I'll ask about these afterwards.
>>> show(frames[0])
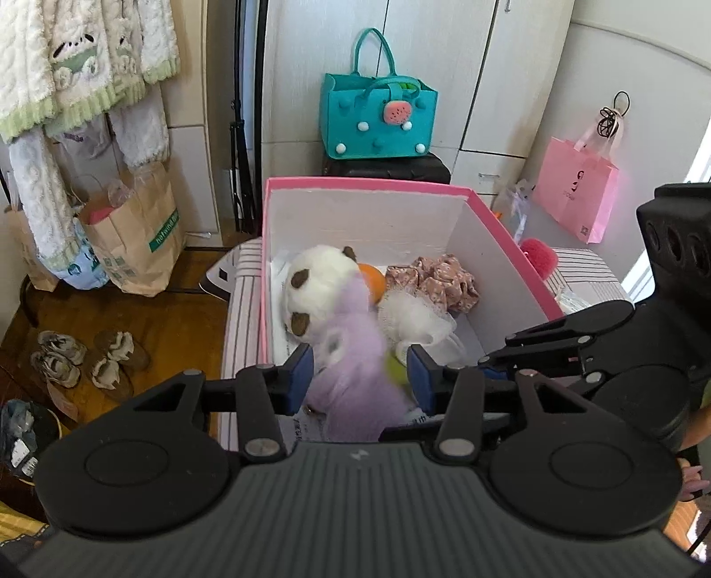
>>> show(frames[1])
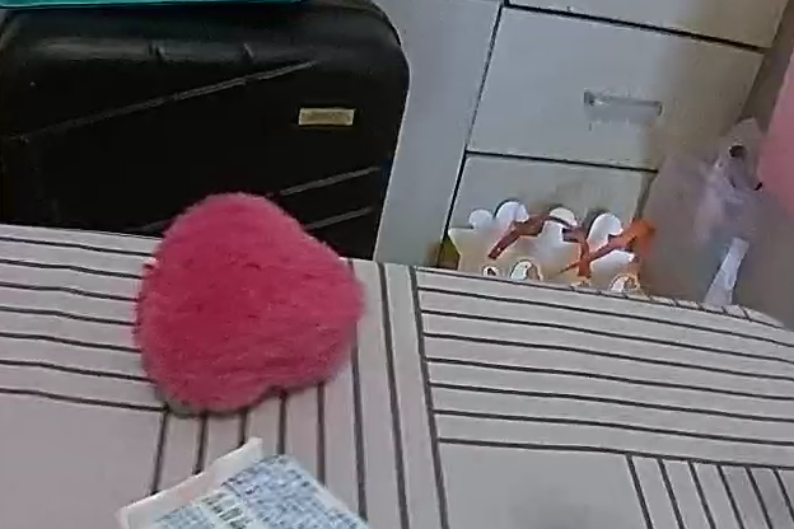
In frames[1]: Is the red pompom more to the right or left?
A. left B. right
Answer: A
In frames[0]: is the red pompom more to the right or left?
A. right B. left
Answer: A
